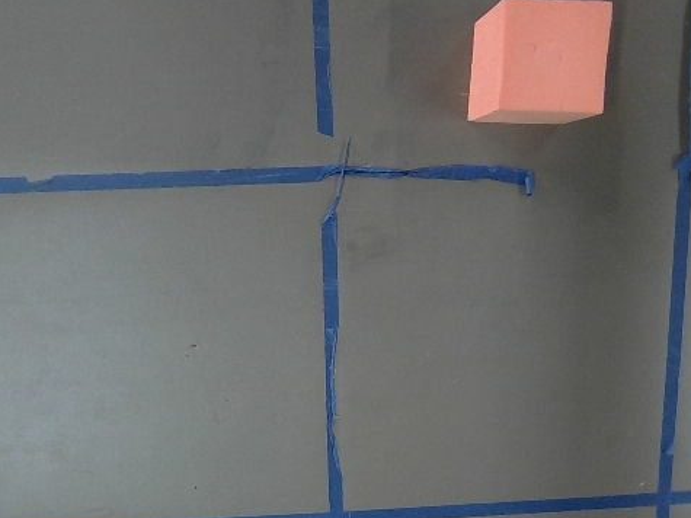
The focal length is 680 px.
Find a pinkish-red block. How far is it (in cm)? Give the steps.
Pixel: (538, 50)
Opposite edges: (473, 58), (605, 63)
Size in pixels = √((605 - 473)² + (63 - 58)²) = 132 px
Actual size ≈ 7.7 cm
Distance from the camera = focal length × actual size / size in pixels = 680 × 7.7 / 132 = 39.7 cm
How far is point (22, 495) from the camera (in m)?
0.464
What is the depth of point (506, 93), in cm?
37.3
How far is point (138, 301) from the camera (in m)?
0.444
